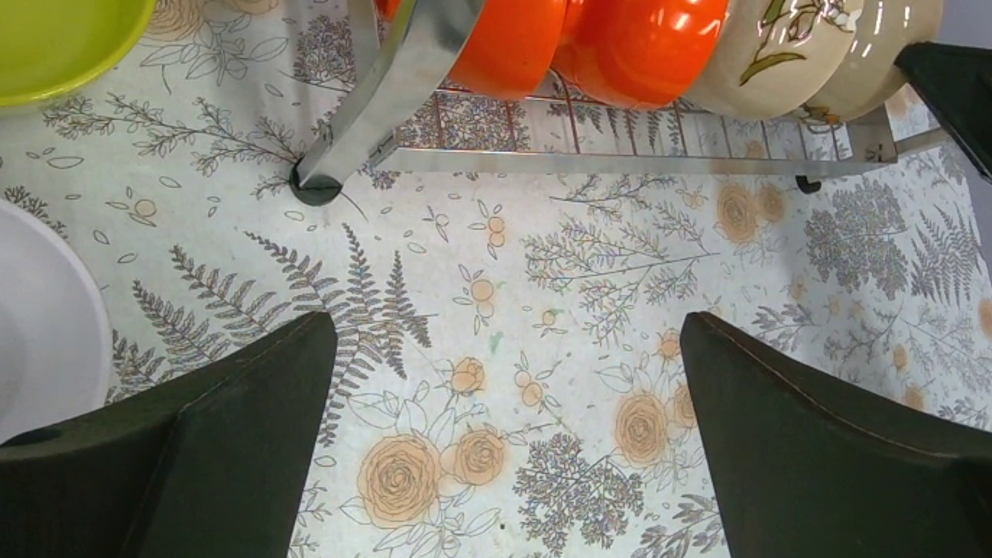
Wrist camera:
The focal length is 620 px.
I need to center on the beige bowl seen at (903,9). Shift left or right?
Right.
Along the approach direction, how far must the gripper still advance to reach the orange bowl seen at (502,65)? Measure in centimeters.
12.0 centimeters.
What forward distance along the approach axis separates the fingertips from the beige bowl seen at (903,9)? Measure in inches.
8.3 inches.
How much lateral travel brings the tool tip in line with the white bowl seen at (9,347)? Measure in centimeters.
17.2 centimeters left.
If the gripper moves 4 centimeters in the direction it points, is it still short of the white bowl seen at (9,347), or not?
No.
